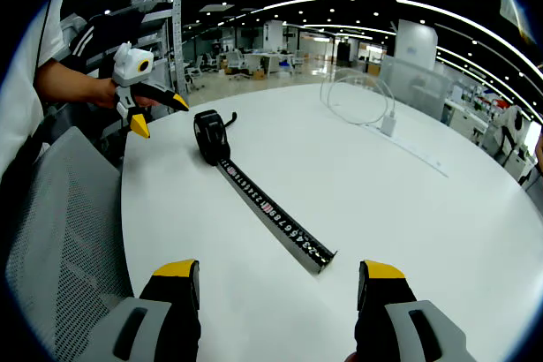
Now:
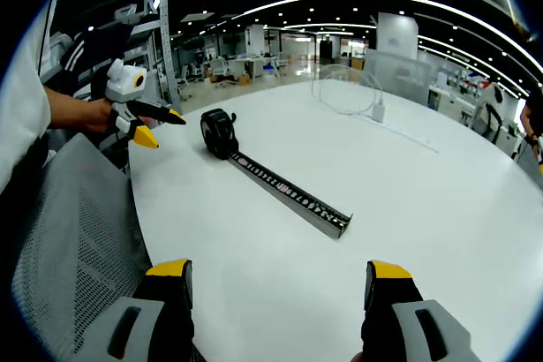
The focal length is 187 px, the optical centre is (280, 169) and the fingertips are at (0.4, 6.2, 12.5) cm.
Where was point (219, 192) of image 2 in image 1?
[201, 201]
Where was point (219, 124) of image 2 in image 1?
[210, 128]
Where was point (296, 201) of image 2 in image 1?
[278, 226]
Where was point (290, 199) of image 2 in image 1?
[272, 222]
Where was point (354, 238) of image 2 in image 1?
[337, 274]
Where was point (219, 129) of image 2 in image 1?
[209, 133]
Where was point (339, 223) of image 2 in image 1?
[321, 259]
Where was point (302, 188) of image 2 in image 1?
[287, 211]
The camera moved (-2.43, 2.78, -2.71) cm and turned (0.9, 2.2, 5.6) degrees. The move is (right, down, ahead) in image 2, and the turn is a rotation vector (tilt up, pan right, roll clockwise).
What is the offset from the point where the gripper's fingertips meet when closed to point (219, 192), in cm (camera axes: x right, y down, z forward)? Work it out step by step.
Match in image 1: (201, 201)
Lens distortion: too large to triangulate
Estimated depth ~ 26.6 cm
Right of the camera ~ -9.0 cm
Down from the camera ~ 3.3 cm
From the fingertips = (right, down, depth) - fingertips = (-9.0, 3.3, 26.6) - (0.4, 6.2, 12.5) = (-9.4, -2.9, 14.1) cm
If I closed now, would that point be between the fingertips? no
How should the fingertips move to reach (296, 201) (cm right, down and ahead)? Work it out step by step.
Match in image 1: (278, 226)
Lens distortion: small
With the camera's turn undone = (278, 226) rotated by (-0.9, -2.2, -5.6) degrees = (277, 230)
Disparity in y = 230 - 201 = 29 px
Pixels from centre = 230 - 169 = 61 px
Depth = (focal length * move down - pixels from centre * move ahead) / disparity = (187 * 2.78 - 61 * (-2.71)) / 29 = (519.86 - (-165.31)) / 29 = 685.17 / 29 = 23.6 cm
Right of the camera = (x - centre x) * depth / focal length = (296 - 280) * 23.6 / 187 = 2.0 cm
Down from the camera = (y - centre y) * depth / focal length = (201 - 169) * 23.6 / 187 = 4.0 cm
From the fingertips = (right, down, depth) - fingertips = (2.0, 4.0, 23.6) - (0.4, 6.2, 12.5) = (1.6, -2.2, 11.1) cm
If I closed now, would that point be between the fingertips? no
